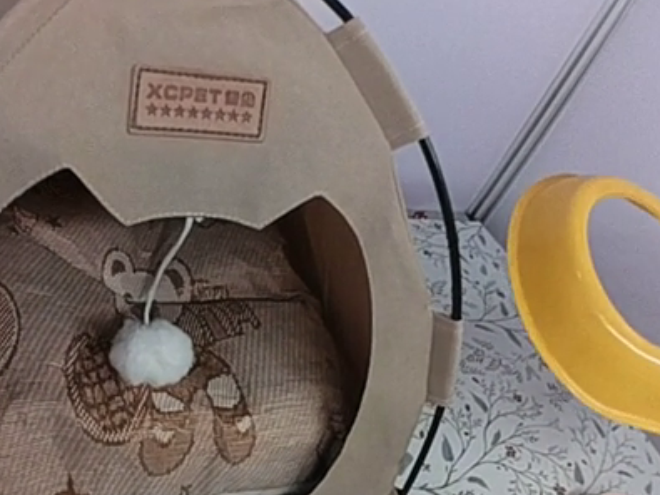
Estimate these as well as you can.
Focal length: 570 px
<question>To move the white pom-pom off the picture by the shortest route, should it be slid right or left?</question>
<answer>Left</answer>
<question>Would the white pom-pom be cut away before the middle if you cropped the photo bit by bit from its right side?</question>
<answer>No</answer>
